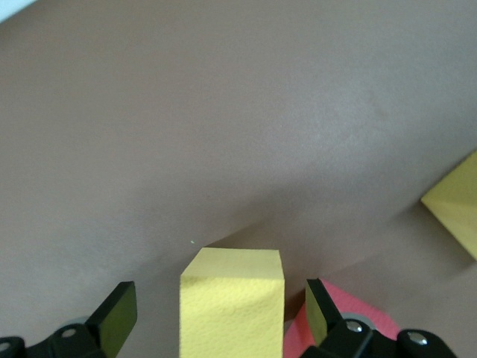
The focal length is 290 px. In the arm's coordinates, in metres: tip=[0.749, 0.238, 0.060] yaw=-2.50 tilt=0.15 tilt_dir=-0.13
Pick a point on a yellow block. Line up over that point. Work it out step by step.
Yellow block: pixel (232, 301)
Spot straight below the gripper: (222, 283)
Offset right in the image ≈ 0.007 m
Offset up in the image ≈ -0.011 m
Image right, in the arm's axes = (cos(yaw), sin(yaw)) = (cos(-2.50), sin(-2.50)) = (-0.801, -0.598)
Image up, in the arm's axes = (-sin(yaw), cos(yaw)) = (0.598, -0.801)
Move = offset right × image right + offset up × image up = 0.007 × (-0.801, -0.598) + (-0.011) × (0.598, -0.801) = (-0.012, 0.005) m
New position = tip + move = (0.749, 0.238) + (-0.012, 0.005) = (0.737, 0.243) m
Distance to move = √((-0.012)² + 0.005²) = 0.013 m
Lined up to begin with (within 0.02 m)? 0.013 < 0.02, so yes
